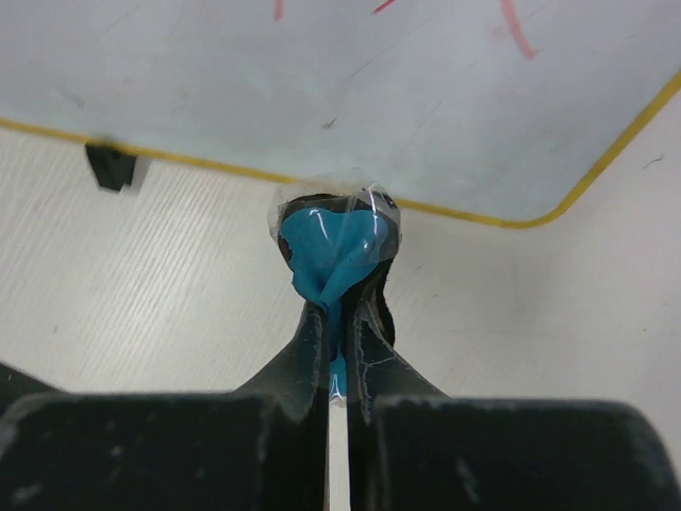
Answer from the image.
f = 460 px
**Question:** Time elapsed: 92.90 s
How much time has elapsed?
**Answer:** 92.90 seconds

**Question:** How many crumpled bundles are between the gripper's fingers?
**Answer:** There is one crumpled bundle between the fingers.

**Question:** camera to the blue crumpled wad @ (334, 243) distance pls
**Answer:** ~12.9 cm

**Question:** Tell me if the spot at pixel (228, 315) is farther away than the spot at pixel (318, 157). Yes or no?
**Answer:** yes

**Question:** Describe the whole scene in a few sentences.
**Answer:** Two dark gripper fingers hold a crumpled bundle of blue and black material with clear plastic around it. Behind it is a pale surface, and across the top is a whitish panel with a yellow edge and some red marks. A small dark object sits by the panel's edge on the left.

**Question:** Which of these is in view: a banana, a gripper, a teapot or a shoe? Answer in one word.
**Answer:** Gripper

